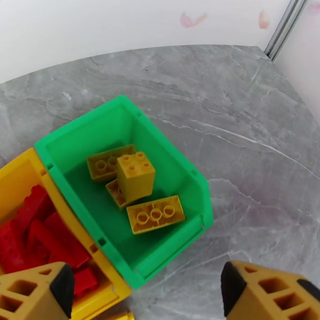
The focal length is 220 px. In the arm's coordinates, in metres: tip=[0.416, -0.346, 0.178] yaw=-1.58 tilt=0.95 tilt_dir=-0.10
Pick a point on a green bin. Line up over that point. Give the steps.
Green bin: at (103, 126)
Spot straight below the gripper: (133, 270)
Offset right in the picture ≈ -0.041 m
Offset up in the picture ≈ 0.160 m
Picture right, in the arm's axes = (cos(yaw), sin(yaw)) = (cos(-1.58), sin(-1.58)) = (-0.009, -1.000)
Picture up, in the arm's axes = (-sin(yaw), cos(yaw)) = (1.000, -0.009)
Move = offset right · picture right + offset up · picture up = -0.041 · (-0.009, -1.000) + 0.160 · (1.000, -0.009) = (0.160, 0.040) m
Goal = tip + move = (0.416, -0.346) + (0.160, 0.040) = (0.576, -0.306) m
Distance to move = √(0.160² + 0.040²) = 0.165 m
Lined up before the move (within 0.02 m)? 0.165 ≥ 0.02, so no
